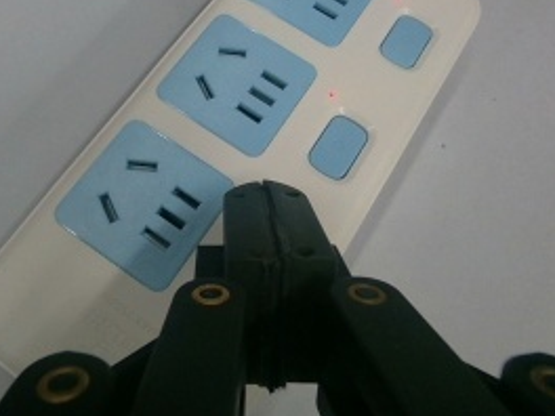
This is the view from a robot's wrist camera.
> whether the surface at (528, 238) is farther from the viewer than the surface at (49, 244)
True or false?
True.
> whether the surface at (471, 70) is farther from the viewer than the surface at (316, 118)
True or false?
True.
> whether the surface at (495, 150) is farther from the viewer than the surface at (291, 238)
True or false?
True.
